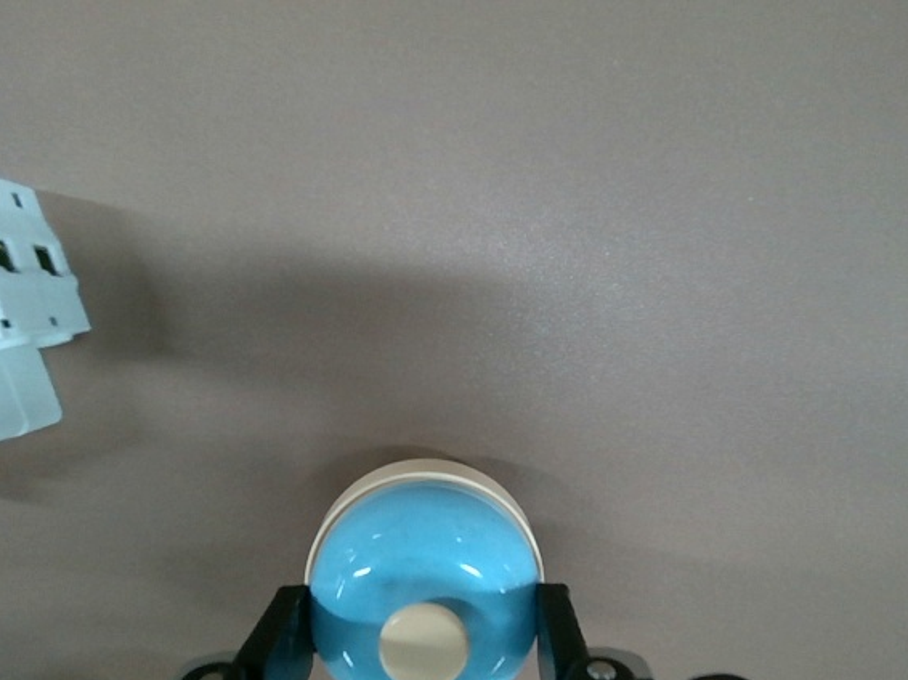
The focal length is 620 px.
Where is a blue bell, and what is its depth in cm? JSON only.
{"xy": [425, 607], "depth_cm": 13.4}
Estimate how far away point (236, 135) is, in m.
0.17
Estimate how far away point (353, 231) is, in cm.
17.9
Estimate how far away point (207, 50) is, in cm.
17.0
